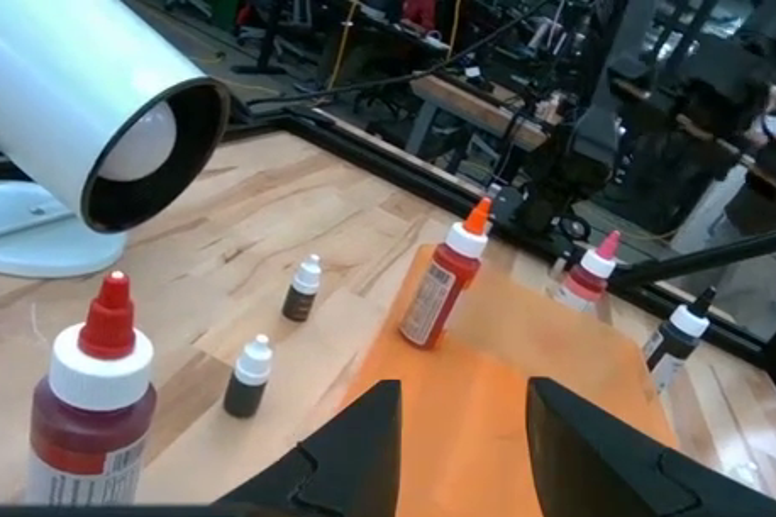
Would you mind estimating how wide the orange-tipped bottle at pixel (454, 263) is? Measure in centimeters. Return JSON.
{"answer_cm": 3.0}
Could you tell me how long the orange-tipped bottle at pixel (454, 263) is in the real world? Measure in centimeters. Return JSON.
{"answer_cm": 12.1}
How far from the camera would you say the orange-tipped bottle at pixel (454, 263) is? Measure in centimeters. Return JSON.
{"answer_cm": 38.9}
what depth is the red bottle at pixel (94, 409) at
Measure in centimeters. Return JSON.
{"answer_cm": 16.3}
